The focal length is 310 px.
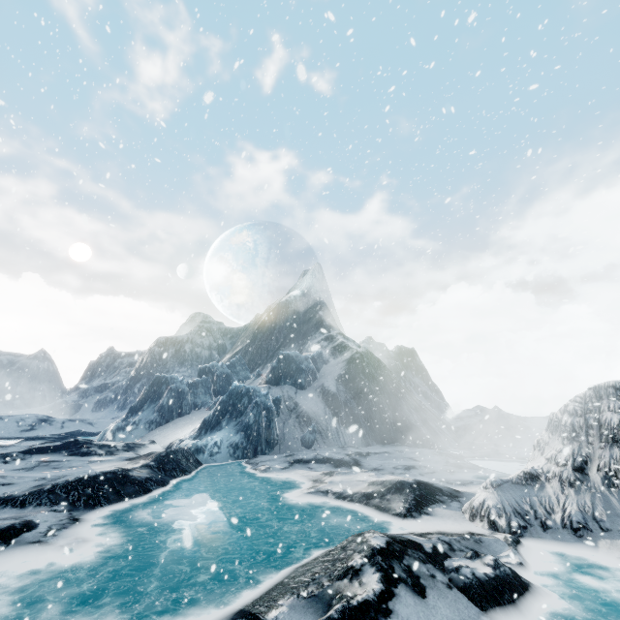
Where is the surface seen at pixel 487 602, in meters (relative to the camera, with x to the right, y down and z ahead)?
(3.43, 5.63, 5.98)

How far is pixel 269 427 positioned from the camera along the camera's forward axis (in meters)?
27.0

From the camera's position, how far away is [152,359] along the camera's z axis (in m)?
79.6

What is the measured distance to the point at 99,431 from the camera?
1783 inches

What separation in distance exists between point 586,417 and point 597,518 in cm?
401

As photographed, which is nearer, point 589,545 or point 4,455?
point 589,545

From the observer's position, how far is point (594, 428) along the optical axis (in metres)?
11.6

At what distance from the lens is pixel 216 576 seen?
24.9 feet

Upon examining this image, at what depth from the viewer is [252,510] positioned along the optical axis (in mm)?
12586

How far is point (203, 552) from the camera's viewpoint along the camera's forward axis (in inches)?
349

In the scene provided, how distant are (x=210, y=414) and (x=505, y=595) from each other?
82.2ft

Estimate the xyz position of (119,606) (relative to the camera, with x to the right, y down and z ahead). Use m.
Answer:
(-3.95, 6.16, 6.43)

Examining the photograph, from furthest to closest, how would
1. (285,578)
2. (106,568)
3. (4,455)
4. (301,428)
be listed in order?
(301,428) > (4,455) > (106,568) > (285,578)

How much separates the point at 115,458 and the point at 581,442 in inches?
981

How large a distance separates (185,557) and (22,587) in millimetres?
3480

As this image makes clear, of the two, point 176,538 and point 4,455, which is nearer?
point 176,538

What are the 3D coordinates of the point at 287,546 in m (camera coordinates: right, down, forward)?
(-0.68, 7.06, 9.24)

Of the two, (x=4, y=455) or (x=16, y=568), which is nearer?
(x=16, y=568)

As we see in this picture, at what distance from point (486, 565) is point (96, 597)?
28.2ft

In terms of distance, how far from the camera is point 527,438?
1291 inches

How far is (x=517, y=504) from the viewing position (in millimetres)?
10328

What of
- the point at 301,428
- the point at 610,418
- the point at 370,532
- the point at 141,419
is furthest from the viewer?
the point at 141,419

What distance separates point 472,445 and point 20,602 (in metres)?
32.6
